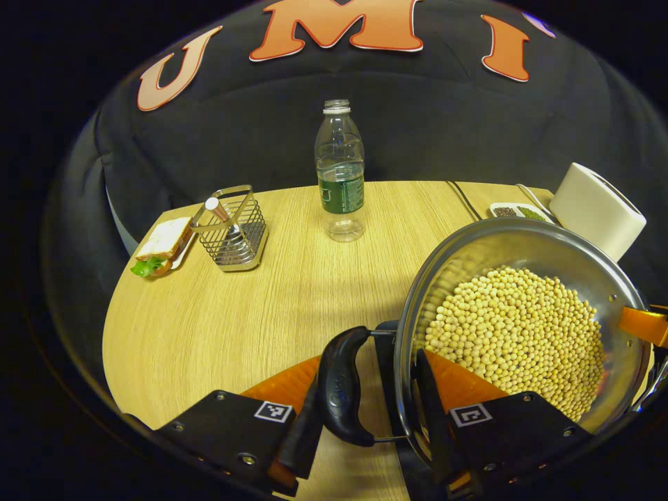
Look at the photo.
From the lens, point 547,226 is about 135 mm away.
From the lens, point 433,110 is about 313 mm away.
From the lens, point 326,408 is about 79 mm away.
